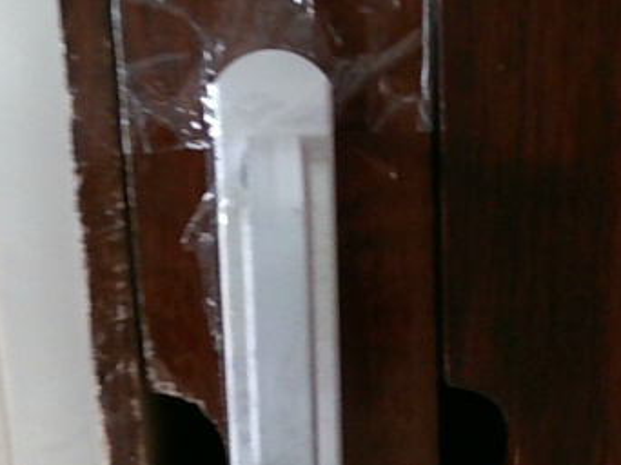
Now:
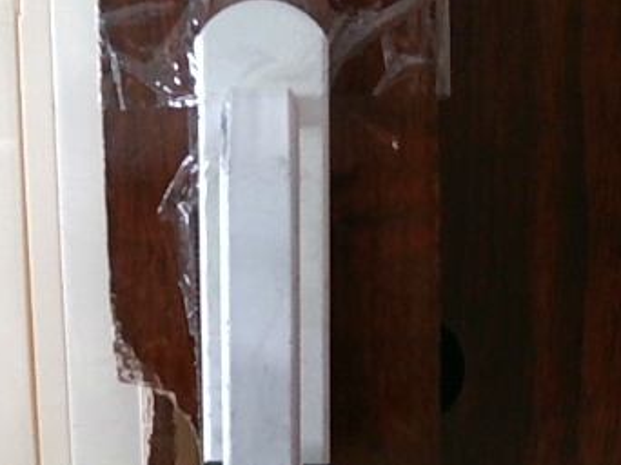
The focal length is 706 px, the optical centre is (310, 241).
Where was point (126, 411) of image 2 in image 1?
out of view
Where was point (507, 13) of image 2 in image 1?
out of view
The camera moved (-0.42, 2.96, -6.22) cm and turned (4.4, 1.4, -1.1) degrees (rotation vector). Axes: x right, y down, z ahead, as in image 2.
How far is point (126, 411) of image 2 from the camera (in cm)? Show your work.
In image 1: out of view, so can't triangulate
Estimated depth ~ 25.9 cm
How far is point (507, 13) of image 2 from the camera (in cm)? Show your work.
In image 1: out of view, so can't triangulate
Estimated depth ~ 25.2 cm
